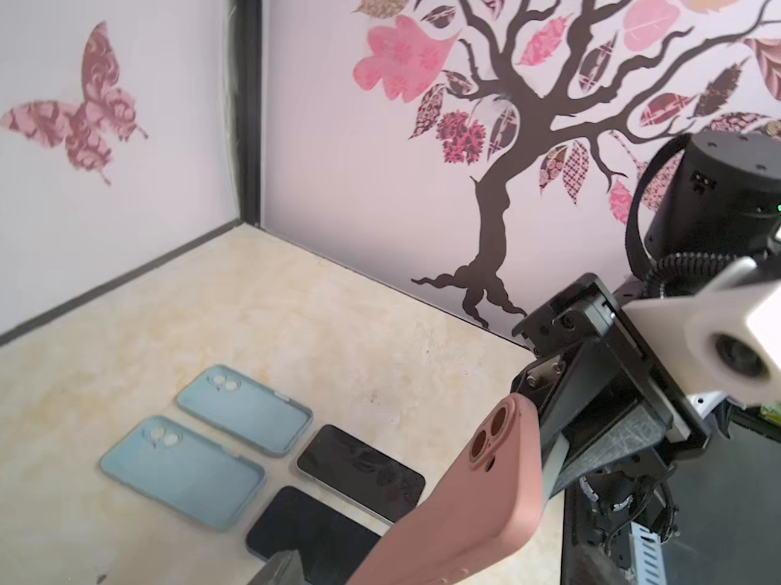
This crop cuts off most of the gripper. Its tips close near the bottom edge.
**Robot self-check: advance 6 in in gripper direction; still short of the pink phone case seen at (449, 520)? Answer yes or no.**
No.

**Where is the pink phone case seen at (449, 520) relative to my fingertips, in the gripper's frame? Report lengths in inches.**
0.3 to the right; 2.3 down; 2.6 forward

